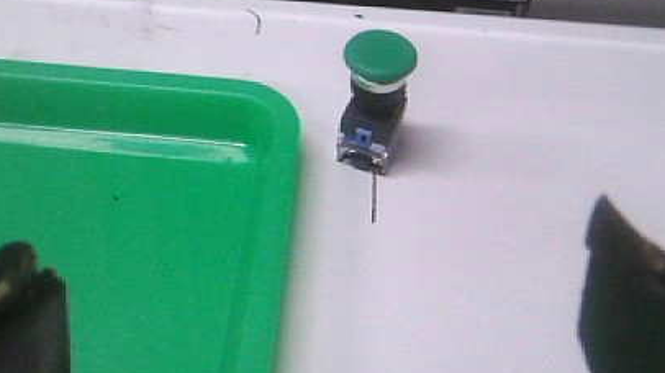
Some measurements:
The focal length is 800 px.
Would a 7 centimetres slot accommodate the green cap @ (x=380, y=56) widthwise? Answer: yes
